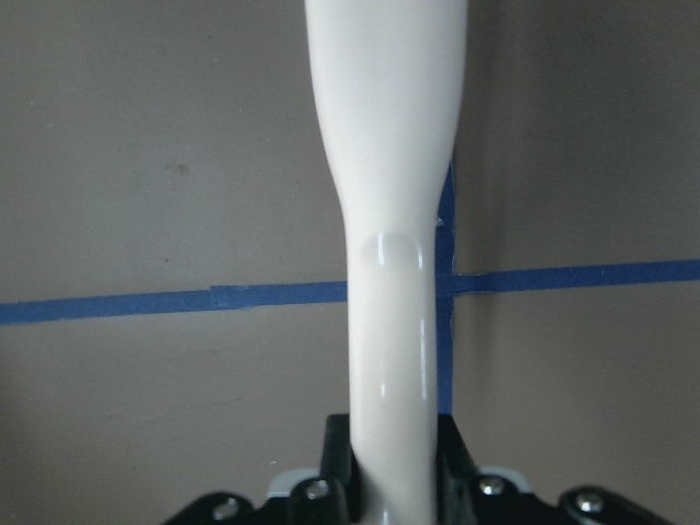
[request] What's the extra depth of the spot at (663, 181) beyond the spot at (434, 90) (inches)?
[reply] 3.5
[request] what depth is the spot at (663, 53) at
[inches]
[reply] 7.8
[request] Tell me which of the spot at (70, 228) and the spot at (512, 426) sits nearer to the lens.
[reply] spot at (70, 228)
[request] I'm wondering how far the spot at (70, 228) is from the spot at (261, 476). [inches]
[reply] 5.8
[request] How much distance separates the camera from the spot at (426, 490) (inches)?
[reply] 5.1
[request] Please estimate how far the spot at (512, 426) lies from the spot at (663, 53). [inches]
[reply] 6.9
